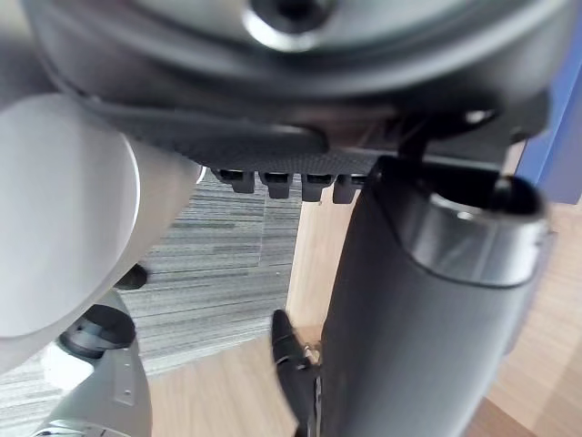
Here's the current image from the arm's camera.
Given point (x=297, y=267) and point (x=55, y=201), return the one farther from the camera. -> Looking at point (x=297, y=267) and point (x=55, y=201), the one further back is point (x=297, y=267).
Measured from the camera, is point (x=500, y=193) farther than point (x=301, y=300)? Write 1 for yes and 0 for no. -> 0
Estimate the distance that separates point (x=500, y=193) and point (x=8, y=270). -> The segment joining point (x=500, y=193) and point (x=8, y=270) has a length of 10.6 cm.
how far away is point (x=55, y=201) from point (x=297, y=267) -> A straight line from point (x=297, y=267) to point (x=55, y=201) would be 78.0 cm long.
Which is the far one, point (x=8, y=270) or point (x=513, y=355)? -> Checking point (x=8, y=270) against point (x=513, y=355), the farther from the camera turns out to be point (x=513, y=355).
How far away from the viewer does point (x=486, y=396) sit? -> Measured from the camera, point (x=486, y=396) is 70.7 cm away.
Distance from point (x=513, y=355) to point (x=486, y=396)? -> distance from point (x=486, y=396) to point (x=513, y=355) is roughly 14.3 cm
